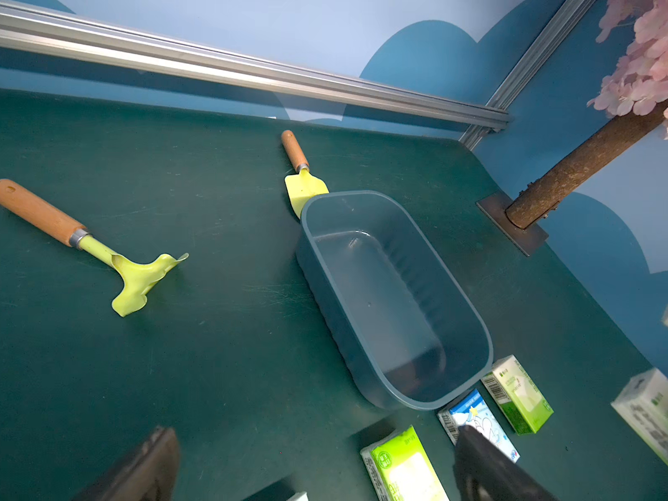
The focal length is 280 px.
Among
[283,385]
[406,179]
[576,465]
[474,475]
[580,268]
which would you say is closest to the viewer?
[474,475]

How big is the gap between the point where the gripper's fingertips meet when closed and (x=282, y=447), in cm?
17.3

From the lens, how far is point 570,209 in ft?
2.043

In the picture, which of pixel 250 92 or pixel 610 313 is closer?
pixel 250 92

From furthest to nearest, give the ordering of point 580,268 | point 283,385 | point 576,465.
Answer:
1. point 580,268
2. point 576,465
3. point 283,385

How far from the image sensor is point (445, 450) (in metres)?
0.283

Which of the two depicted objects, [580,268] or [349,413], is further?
[580,268]

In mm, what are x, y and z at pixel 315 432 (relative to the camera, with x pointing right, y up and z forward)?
(-18, -154, 243)

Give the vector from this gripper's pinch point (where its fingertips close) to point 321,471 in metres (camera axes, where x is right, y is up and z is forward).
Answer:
(-0.005, -0.120, 0.137)

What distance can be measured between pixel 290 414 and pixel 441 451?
162 millimetres

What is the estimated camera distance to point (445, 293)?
13.43 inches

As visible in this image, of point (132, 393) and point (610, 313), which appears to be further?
point (610, 313)

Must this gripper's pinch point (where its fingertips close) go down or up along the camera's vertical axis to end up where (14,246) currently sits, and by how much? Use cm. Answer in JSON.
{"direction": "up", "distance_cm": 6.1}

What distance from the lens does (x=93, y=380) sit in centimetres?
20.1

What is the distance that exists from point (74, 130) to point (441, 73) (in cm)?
62.2

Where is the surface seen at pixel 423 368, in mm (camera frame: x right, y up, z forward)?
(102, -128, 323)

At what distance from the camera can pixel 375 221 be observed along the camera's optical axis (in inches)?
15.66

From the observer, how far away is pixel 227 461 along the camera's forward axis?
207 mm

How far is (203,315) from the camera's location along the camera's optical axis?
26.1 cm

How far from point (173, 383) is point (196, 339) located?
0.038m

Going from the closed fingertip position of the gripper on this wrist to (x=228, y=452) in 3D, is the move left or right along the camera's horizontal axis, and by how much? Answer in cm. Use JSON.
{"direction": "left", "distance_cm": 7.8}

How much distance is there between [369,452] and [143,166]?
379 millimetres

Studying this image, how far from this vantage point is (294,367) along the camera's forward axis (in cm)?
26.8

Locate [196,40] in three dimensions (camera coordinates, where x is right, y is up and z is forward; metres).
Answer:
(-0.188, 0.266, 0.387)

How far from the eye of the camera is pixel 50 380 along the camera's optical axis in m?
0.191

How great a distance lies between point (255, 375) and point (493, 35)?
0.708m

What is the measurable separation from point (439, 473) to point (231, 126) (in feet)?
1.608
